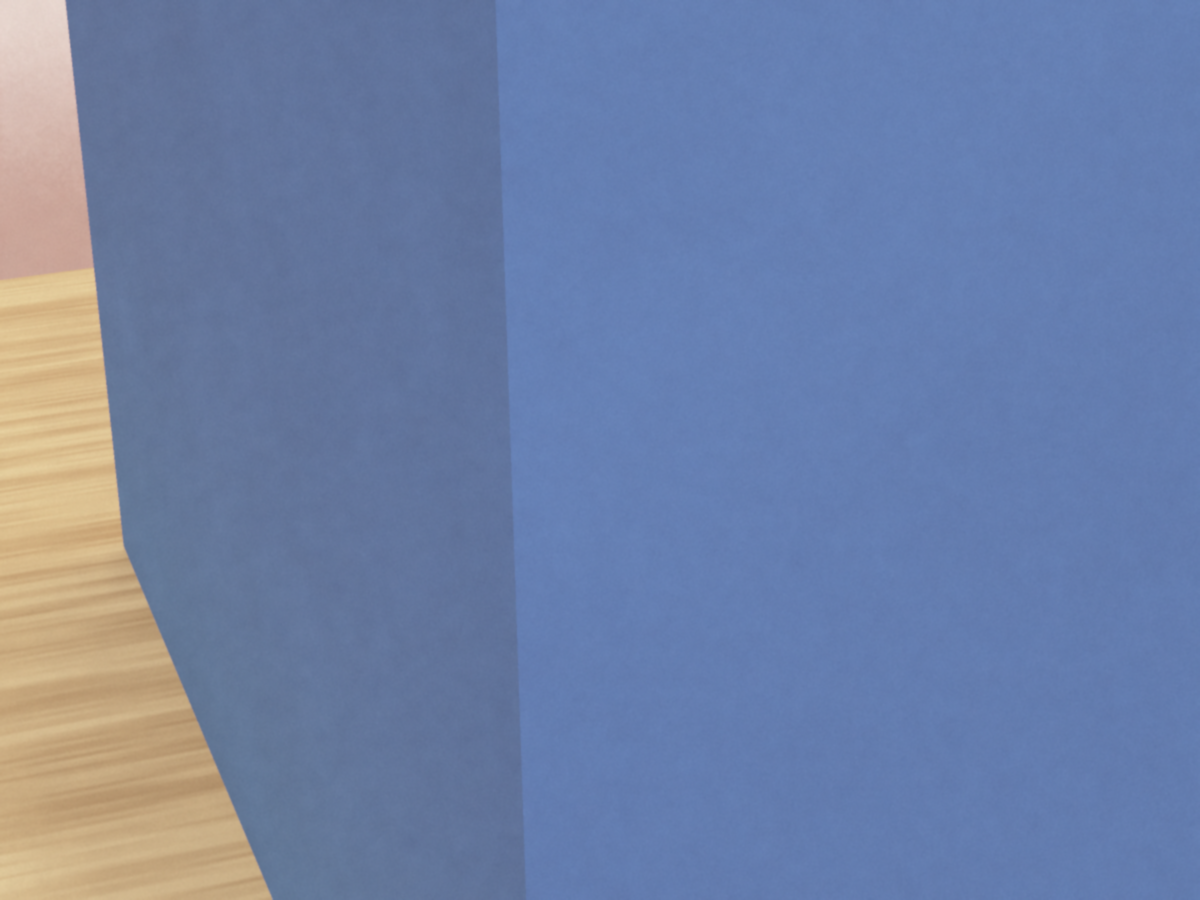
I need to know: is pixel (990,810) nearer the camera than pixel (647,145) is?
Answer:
No
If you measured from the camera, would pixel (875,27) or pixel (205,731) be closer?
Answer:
Pixel (875,27)
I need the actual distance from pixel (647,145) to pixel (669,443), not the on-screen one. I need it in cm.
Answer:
3.3 cm
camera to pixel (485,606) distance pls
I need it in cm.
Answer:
28.6 cm
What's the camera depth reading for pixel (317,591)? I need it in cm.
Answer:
37.7 cm
